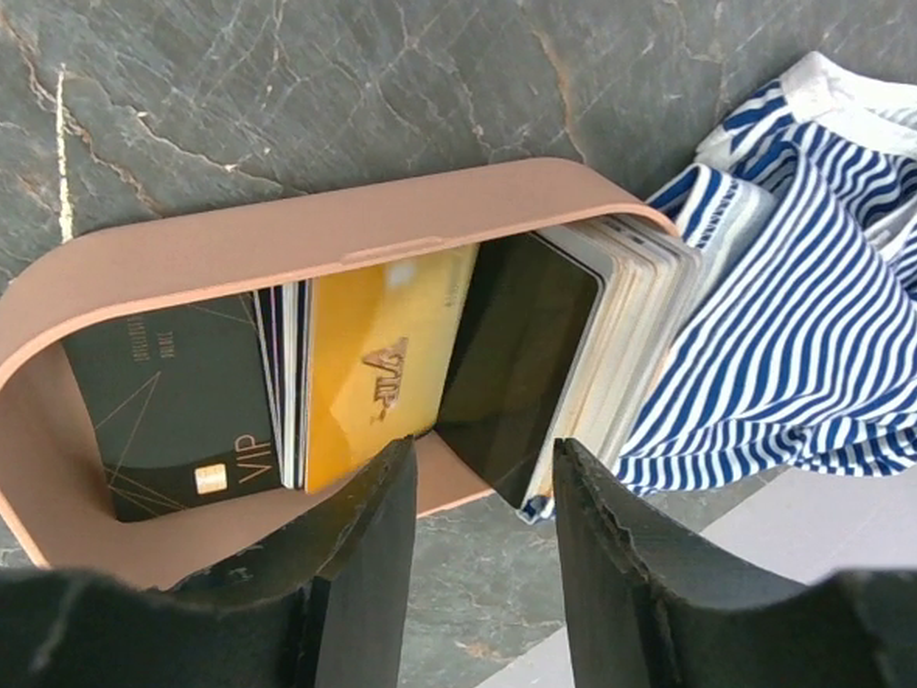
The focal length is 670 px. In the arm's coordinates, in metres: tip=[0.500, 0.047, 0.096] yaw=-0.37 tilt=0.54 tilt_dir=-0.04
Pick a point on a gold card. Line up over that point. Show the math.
Gold card: pixel (386, 309)
Spot straight below the gripper: (381, 314)
Offset right in the image ≈ 0.002 m
Offset up in the image ≈ 0.001 m
Image right, in the arm's axes = (cos(yaw), sin(yaw)) = (cos(-0.37), sin(-0.37)) = (0.932, -0.362)
Image up, in the arm's axes = (-sin(yaw), cos(yaw)) = (0.362, 0.932)
Move = offset right · image right + offset up · image up = 0.002 · (0.932, -0.362) + 0.001 · (0.362, 0.932) = (0.002, 0.000) m
New position = tip + move = (0.500, 0.047) + (0.002, 0.000) = (0.502, 0.047) m
Distance to move = √(0.002² + 0.000²) = 0.002 m
Lined up before moving (within 0.02 m)? 0.002 < 0.02, so yes
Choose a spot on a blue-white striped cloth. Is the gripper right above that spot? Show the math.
Blue-white striped cloth: pixel (816, 201)
Spot straight below the gripper: (381, 314)
Offset right in the image ≈ 0.155 m
Offset up in the image ≈ 0.004 m
Image right, in the arm's axes = (cos(yaw), sin(yaw)) = (cos(-0.37), sin(-0.37)) = (0.932, -0.362)
Image up, in the arm's axes = (-sin(yaw), cos(yaw)) = (0.362, 0.932)
Move = offset right · image right + offset up · image up = 0.155 · (0.932, -0.362) + 0.004 · (0.362, 0.932) = (0.146, -0.052) m
New position = tip + move = (0.500, 0.047) + (0.146, -0.052) = (0.646, -0.005) m
Distance to move = √(0.146² + (-0.052)²) = 0.155 m
Lined up (within 0.02 m)? 0.155 ≥ 0.02, so no
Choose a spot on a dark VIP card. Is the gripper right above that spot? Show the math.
Dark VIP card: pixel (167, 364)
Spot straight below the gripper: (381, 314)
Offset right in the image ≈ -0.056 m
Offset up in the image ≈ -0.001 m
Image right, in the arm's axes = (cos(yaw), sin(yaw)) = (cos(-0.37), sin(-0.37)) = (0.932, -0.362)
Image up, in the arm's axes = (-sin(yaw), cos(yaw)) = (0.362, 0.932)
Move = offset right · image right + offset up · image up = -0.056 · (0.932, -0.362) + (-0.001) · (0.362, 0.932) = (-0.053, 0.019) m
New position = tip + move = (0.500, 0.047) + (-0.053, 0.019) = (0.447, 0.066) m
Distance to move = √((-0.053)² + 0.019²) = 0.056 m
Lined up (within 0.02 m)? 0.056 ≥ 0.02, so no
